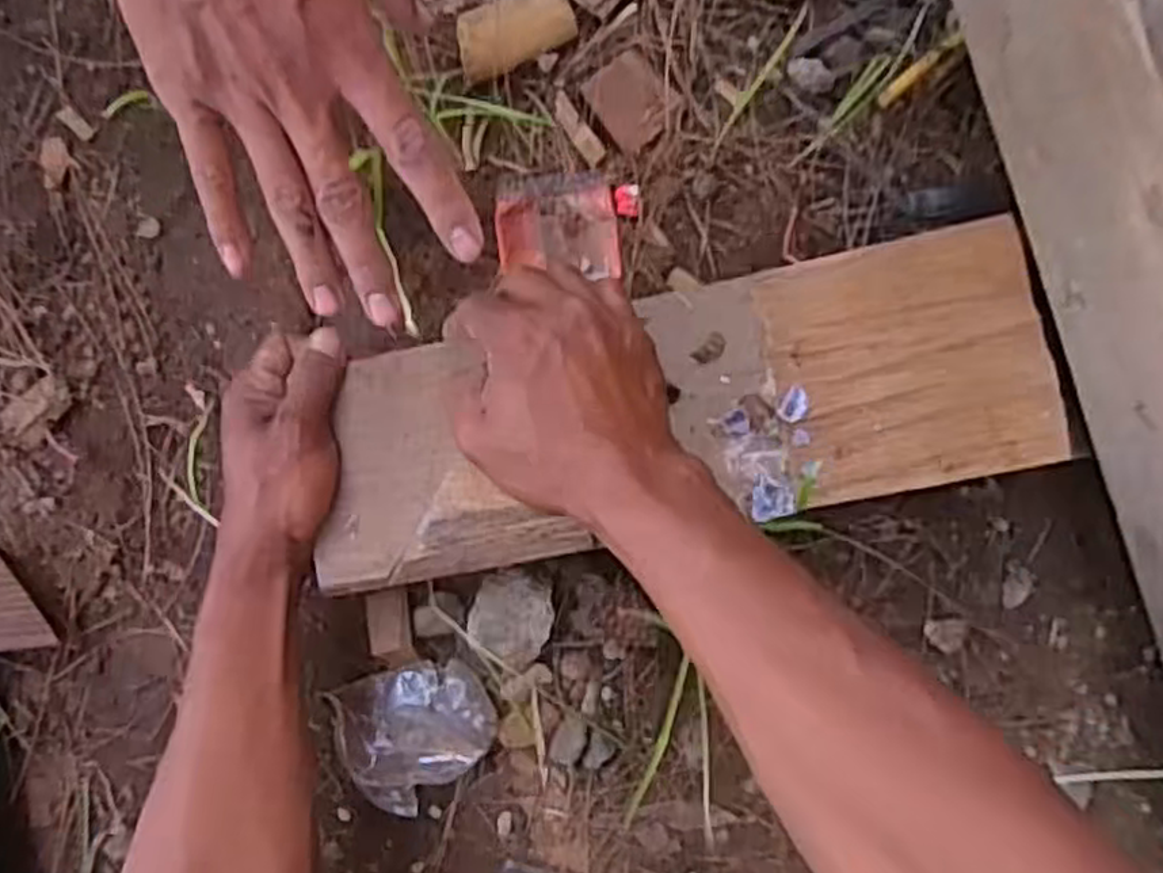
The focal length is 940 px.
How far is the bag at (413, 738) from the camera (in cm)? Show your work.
Endpoints: (332, 728), (497, 728)
Real size: about 9.7 cm
Apparent size = 497 - 332 = 165 px
Depth = focal length * real size / apparent size = 940 * 9.7 / 165 = 55.3 cm
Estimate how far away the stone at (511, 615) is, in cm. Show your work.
Endpoints: (510, 570), (511, 673)
Real size: about 5.9 cm
Apparent size = sqrt((511 - 510)^2 + (673 - 570)^2) = 103 px
Depth = focal length * real size / apparent size = 940 * 5.9 / 103 = 53.8 cm
